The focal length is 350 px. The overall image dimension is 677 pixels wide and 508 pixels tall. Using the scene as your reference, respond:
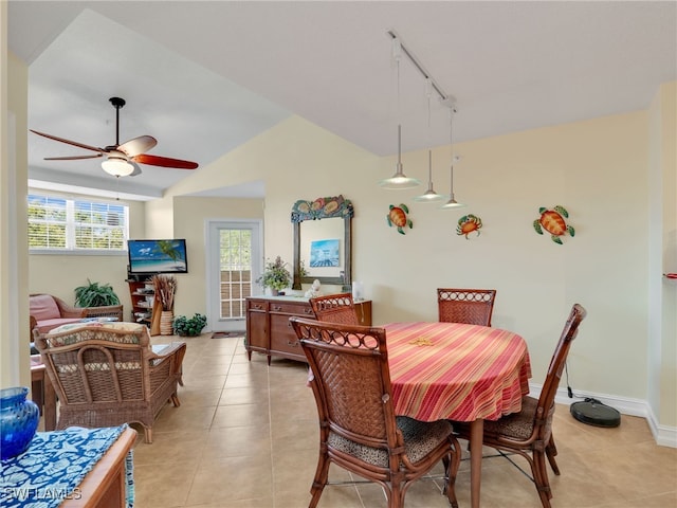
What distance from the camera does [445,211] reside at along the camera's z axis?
3.71 m

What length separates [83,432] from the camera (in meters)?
1.08

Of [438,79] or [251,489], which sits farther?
[438,79]

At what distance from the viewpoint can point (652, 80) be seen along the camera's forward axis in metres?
2.41

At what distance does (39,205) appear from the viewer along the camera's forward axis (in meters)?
5.57

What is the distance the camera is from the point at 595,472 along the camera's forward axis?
2102 millimetres

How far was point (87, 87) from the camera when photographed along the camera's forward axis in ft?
11.0

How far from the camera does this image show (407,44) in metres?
2.04

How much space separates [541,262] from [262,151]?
3975mm

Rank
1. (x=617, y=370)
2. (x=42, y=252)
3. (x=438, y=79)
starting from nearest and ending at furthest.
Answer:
(x=438, y=79) → (x=617, y=370) → (x=42, y=252)

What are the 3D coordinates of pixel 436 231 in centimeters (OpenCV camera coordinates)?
(106, -25, 376)

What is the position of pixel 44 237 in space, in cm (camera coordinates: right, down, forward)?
(-476, -27, 562)

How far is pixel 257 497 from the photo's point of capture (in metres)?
1.92

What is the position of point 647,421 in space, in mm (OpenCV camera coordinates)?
(2443, 1324, 2732)

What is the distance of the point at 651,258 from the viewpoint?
2.79 metres

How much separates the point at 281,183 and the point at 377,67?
9.76ft

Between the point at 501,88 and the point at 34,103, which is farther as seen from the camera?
the point at 34,103

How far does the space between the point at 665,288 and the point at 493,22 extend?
2.22m

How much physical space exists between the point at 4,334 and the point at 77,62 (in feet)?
7.88

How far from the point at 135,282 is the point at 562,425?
6.64 m

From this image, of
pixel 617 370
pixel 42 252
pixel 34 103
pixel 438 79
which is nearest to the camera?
pixel 438 79

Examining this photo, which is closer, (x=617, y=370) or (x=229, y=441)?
(x=229, y=441)

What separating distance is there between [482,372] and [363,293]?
8.52 feet
